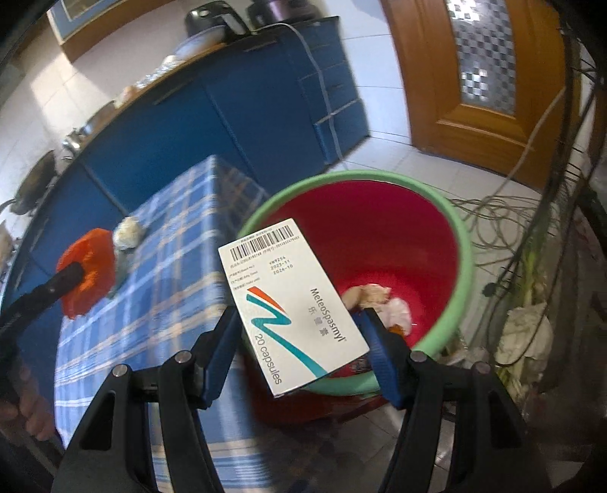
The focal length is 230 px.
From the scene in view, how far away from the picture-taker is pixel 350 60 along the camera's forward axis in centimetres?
90.3

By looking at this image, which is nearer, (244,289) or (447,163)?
(244,289)

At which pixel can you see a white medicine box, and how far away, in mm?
(292, 303), 110 mm

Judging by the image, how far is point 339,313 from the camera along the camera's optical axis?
10.6 cm

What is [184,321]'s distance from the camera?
0.633ft

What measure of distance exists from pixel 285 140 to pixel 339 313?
3.170 feet

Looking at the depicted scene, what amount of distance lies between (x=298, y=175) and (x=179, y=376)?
108.0 centimetres

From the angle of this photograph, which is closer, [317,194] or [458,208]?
[317,194]

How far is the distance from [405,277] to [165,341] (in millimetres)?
356

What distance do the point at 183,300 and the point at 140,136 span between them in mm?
650

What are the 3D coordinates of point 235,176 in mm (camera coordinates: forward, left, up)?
(482, 144, 163)

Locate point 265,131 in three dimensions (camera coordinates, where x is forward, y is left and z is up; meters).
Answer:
(0.842, 0.141, 0.478)

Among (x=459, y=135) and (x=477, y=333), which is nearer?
(x=477, y=333)

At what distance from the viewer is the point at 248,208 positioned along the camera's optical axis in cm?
49.4

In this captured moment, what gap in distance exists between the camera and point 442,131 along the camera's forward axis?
0.842m

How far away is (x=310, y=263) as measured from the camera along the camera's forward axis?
0.122 m

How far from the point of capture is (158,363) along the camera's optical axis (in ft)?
0.569

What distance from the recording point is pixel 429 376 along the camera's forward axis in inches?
2.40
